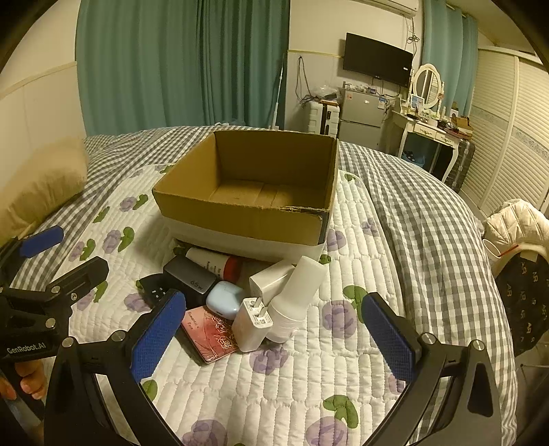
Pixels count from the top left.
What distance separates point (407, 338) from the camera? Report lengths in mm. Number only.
61

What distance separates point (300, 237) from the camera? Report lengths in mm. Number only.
226

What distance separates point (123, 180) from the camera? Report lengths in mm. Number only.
414

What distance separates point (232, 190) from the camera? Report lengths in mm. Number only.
403

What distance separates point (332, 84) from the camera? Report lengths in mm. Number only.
1748

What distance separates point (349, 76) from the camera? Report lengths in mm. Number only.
1649

